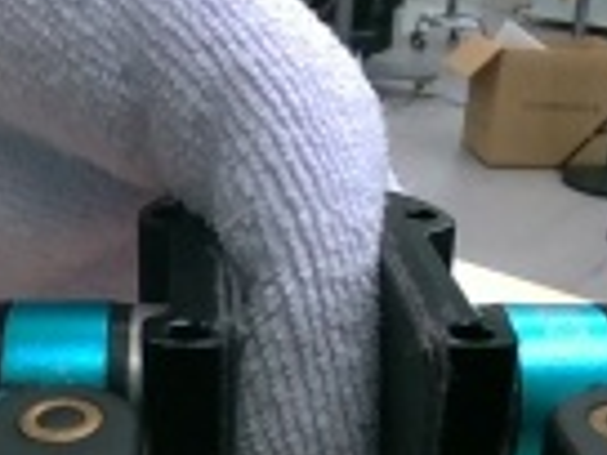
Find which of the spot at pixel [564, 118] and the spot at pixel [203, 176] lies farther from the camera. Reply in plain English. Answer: The spot at pixel [564, 118] is the more distant one.
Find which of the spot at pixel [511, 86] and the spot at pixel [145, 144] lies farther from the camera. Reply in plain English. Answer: The spot at pixel [511, 86] is the more distant one.
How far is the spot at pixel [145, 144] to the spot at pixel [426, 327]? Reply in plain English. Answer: Estimated: 3 cm.
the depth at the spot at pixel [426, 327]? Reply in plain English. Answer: Approximately 8 cm.
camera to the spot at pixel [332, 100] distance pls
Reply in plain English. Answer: The depth is 10 cm.
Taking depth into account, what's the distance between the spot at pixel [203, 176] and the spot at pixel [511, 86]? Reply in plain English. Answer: The distance is about 301 cm.
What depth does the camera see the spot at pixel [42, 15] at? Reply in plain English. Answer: I'd say 9 cm.
